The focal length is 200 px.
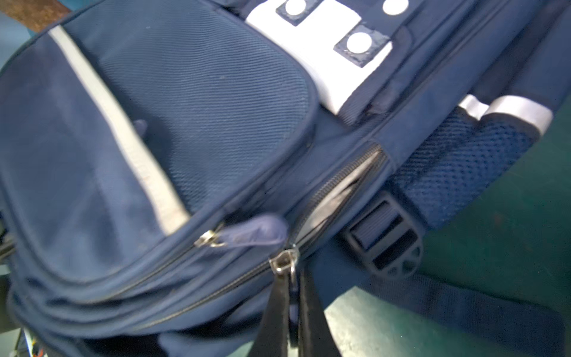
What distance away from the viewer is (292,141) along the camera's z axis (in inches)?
3.70

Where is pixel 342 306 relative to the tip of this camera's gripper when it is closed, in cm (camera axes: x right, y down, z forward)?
(4.1, 4.6, 6.2)

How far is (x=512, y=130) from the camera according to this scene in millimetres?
104

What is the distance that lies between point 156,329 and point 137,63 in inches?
5.74

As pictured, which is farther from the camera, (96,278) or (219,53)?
(219,53)

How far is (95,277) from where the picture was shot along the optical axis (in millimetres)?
83

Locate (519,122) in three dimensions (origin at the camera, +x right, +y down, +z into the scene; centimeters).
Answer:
(12.4, -2.5, 10.4)

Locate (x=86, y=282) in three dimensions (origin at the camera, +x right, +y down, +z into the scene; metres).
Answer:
(-0.083, 0.042, 0.084)

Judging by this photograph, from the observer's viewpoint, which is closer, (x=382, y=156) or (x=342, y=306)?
(x=382, y=156)

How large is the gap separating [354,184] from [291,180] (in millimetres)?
30

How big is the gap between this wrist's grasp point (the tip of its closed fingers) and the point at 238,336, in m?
0.038

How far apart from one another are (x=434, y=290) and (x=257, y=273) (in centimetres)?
13.0

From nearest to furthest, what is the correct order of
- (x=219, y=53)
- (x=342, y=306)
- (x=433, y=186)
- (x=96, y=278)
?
1. (x=96, y=278)
2. (x=433, y=186)
3. (x=219, y=53)
4. (x=342, y=306)

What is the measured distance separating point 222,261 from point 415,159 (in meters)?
0.111

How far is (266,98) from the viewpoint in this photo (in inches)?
4.16

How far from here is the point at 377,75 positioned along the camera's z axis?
104 mm

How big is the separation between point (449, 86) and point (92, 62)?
0.758ft

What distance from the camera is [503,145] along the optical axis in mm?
104

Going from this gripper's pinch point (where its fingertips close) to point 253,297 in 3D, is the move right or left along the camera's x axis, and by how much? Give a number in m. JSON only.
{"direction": "left", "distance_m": 0.020}

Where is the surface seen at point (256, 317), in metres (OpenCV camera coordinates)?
(-0.013, 0.067, 0.099)

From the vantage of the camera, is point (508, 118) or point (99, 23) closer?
point (508, 118)

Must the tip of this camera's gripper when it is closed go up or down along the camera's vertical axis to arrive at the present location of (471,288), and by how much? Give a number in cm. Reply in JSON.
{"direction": "down", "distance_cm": 2.1}

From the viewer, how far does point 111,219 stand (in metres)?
0.089

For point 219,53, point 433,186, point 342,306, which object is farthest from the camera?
point 342,306

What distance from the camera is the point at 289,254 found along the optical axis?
84 millimetres

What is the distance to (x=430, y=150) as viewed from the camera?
0.111 meters

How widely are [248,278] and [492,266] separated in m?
0.160
